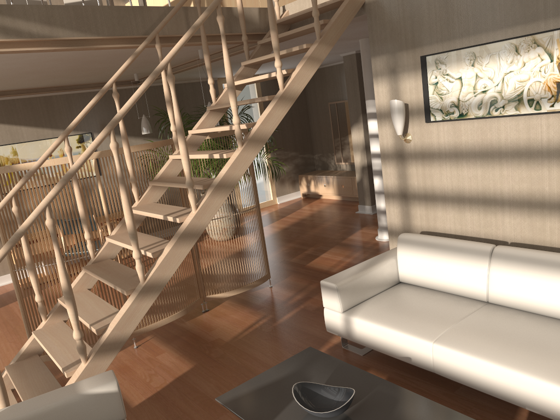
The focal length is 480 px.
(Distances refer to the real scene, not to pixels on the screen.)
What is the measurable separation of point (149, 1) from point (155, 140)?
2031 mm

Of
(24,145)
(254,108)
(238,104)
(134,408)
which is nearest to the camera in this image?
(134,408)

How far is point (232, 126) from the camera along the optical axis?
3.47 metres

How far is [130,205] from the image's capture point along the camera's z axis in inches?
110

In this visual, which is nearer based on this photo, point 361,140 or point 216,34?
point 216,34

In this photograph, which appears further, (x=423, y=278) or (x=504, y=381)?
(x=423, y=278)

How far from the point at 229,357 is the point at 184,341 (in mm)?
565

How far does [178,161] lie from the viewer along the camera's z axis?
396 centimetres

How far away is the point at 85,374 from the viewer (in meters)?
2.70

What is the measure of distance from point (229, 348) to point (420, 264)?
1600mm

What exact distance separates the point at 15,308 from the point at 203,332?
2.68 meters

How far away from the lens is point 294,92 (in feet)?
11.4

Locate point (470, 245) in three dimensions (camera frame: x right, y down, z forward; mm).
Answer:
(1241, 230, 3166)

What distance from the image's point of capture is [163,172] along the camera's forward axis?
3890 millimetres

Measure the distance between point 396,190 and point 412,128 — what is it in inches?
21.7

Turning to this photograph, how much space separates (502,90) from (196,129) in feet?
7.35

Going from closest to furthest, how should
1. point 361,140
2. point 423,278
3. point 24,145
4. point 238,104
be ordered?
point 423,278, point 238,104, point 24,145, point 361,140

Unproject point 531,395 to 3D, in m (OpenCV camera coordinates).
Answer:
(1.19, 0.88, 2.30)

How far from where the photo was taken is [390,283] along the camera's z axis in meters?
3.55

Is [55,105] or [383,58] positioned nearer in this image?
[383,58]

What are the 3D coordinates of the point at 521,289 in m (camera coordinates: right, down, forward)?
(1.43, 0.47, 2.87)

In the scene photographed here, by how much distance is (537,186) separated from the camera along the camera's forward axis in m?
3.15

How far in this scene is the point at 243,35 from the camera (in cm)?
429
